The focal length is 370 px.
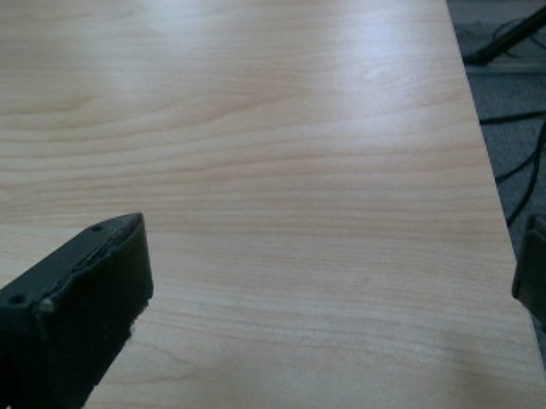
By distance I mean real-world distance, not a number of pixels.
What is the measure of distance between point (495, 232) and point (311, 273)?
0.069 m

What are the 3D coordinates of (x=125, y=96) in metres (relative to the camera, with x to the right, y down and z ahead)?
(-0.080, -0.059, 0.208)

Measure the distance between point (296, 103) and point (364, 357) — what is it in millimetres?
125

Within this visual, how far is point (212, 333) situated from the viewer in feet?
0.399

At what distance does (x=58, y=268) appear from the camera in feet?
0.219

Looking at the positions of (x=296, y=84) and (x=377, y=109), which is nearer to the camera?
(x=377, y=109)

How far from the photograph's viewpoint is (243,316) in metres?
0.123

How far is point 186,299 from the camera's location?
13.0 centimetres

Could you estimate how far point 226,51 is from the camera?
0.224 m

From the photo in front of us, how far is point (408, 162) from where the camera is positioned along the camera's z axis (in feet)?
0.503

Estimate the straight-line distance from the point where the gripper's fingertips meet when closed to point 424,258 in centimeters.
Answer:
4.1

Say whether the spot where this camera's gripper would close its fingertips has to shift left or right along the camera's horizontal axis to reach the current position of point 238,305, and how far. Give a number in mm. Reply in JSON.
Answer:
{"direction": "left", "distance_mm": 29}

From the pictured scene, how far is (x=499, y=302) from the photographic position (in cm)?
11.4

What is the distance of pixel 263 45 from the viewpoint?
8.80 inches

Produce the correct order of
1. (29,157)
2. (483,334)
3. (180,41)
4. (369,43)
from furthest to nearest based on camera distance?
(180,41) → (369,43) → (29,157) → (483,334)

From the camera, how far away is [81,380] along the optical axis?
0.066m

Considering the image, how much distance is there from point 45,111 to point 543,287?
0.234 m

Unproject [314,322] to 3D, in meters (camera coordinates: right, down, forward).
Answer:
(0.014, 0.038, 0.119)

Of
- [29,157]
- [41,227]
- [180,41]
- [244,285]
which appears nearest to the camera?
[244,285]

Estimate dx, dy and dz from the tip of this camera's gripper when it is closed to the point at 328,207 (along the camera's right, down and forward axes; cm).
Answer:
(0.5, -0.5, 3.4)

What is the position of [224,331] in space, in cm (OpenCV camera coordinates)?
(-1.5, 4.1, 12.1)

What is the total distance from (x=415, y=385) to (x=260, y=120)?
0.429 feet

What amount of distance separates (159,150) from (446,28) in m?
0.179

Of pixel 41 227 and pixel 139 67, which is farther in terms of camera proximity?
pixel 139 67

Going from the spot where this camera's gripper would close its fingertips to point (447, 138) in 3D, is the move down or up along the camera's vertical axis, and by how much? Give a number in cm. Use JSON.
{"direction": "up", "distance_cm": 3.6}

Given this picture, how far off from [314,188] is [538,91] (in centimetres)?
131.2

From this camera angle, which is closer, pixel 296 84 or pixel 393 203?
pixel 393 203
